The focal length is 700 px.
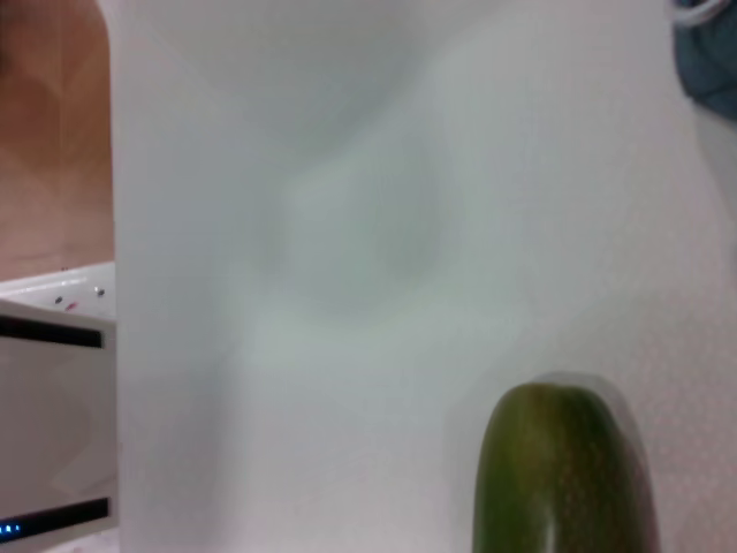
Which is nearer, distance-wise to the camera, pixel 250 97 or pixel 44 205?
pixel 250 97

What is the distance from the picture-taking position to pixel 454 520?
0.234m

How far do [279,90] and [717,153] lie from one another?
0.158 meters

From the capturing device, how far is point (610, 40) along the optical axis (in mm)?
225

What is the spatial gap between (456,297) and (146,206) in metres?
0.139

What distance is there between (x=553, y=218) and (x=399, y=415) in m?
0.086

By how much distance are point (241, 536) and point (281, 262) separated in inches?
4.15

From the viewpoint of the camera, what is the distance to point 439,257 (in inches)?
9.59

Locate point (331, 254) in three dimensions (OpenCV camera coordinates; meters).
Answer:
(-0.017, -0.009, 0.260)

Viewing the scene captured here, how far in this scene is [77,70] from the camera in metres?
1.292

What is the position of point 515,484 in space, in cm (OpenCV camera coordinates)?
(3.8, 5.6, 19.0)

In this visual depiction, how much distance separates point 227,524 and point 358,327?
0.094 metres

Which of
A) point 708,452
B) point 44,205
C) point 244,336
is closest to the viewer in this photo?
point 708,452

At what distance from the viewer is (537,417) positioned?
19.5 cm

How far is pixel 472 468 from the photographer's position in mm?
232

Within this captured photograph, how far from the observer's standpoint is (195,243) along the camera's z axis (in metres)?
0.284

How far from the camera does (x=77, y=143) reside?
1.283 meters

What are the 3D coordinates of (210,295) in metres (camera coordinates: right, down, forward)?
(-0.066, 0.007, 0.280)

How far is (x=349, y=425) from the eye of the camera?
9.92 inches

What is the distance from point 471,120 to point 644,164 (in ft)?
0.195

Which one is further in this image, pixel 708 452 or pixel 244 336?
pixel 244 336

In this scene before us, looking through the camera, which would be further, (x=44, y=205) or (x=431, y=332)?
(x=44, y=205)

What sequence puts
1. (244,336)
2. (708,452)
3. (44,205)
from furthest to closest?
(44,205), (244,336), (708,452)
